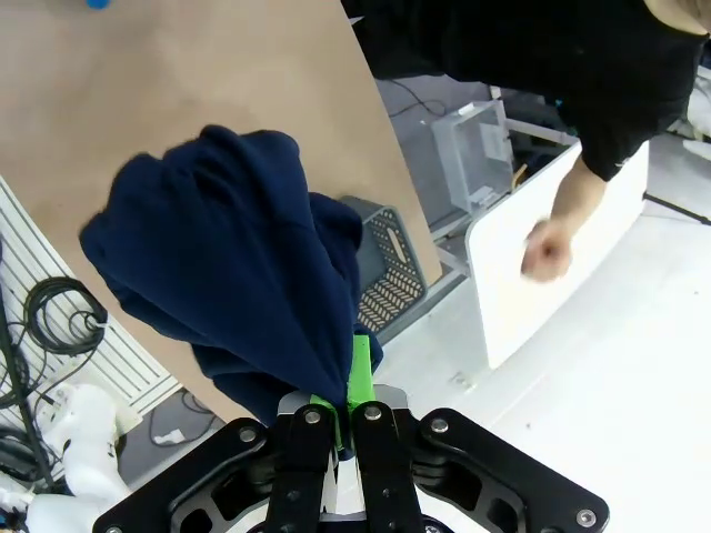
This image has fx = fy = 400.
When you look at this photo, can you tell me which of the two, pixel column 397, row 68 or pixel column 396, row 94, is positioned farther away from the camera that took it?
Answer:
Pixel column 396, row 94.
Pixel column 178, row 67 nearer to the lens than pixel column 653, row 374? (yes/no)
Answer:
Yes.
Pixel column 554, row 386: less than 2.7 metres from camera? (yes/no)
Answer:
Yes.
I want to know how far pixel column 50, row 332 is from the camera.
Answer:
0.64 metres.
